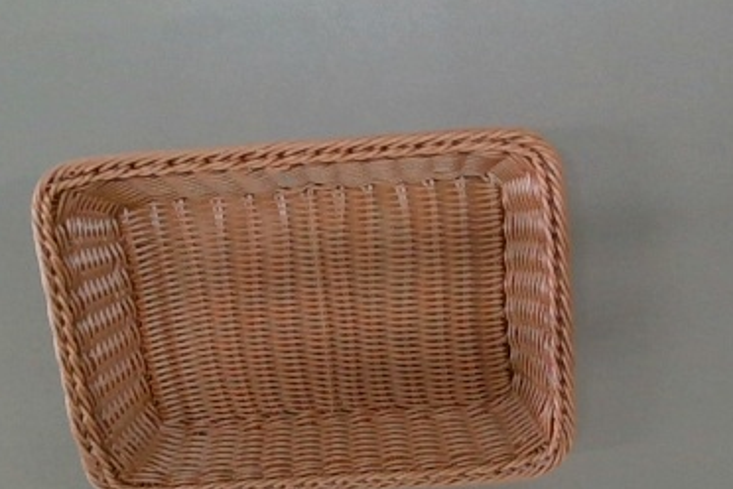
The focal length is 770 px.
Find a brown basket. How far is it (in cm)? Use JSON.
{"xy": [296, 318], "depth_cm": 56.3}
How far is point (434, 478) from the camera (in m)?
0.527
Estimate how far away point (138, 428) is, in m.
0.562
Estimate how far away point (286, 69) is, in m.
0.530
